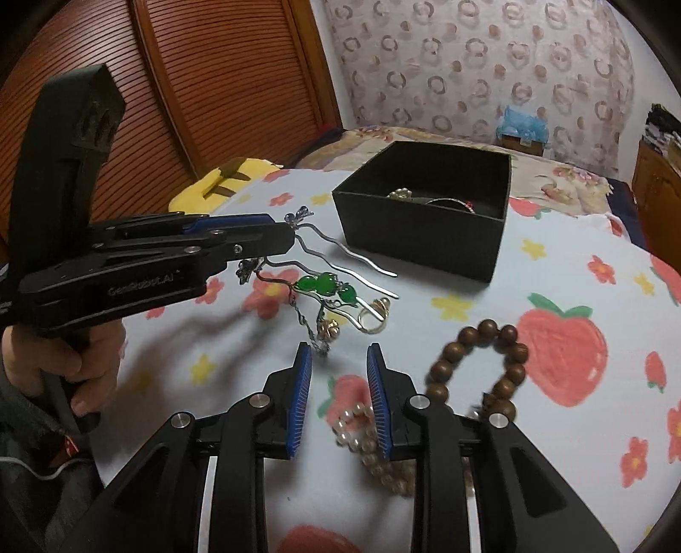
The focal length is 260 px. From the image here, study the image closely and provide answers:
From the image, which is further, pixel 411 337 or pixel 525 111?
pixel 525 111

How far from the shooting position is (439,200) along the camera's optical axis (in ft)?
0.69

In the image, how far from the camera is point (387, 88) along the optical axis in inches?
63.35

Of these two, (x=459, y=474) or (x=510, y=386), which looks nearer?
(x=459, y=474)

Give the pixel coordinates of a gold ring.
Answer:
(375, 317)

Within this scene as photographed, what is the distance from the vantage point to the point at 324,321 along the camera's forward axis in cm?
18.0

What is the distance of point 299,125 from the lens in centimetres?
106.0

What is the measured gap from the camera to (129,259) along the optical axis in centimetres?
7.6

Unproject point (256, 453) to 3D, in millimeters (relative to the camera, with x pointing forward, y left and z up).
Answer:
(58, 22, -45)

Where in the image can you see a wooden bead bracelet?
(481, 366)

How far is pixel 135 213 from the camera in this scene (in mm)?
645

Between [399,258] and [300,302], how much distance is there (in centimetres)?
8.6

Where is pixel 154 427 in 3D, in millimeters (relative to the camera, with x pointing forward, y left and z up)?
(146, 145, -111)

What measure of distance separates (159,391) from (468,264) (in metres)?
0.26

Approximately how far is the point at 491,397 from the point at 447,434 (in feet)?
0.25

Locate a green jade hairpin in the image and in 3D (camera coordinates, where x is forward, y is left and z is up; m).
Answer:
[326,286], at (0.125, 0.006, 0.000)

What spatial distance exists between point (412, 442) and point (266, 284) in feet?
0.62

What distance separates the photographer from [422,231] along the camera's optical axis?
17.2 cm

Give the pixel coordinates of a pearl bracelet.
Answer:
(362, 429)

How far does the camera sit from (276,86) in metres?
0.87

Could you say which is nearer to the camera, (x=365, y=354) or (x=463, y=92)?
(x=365, y=354)
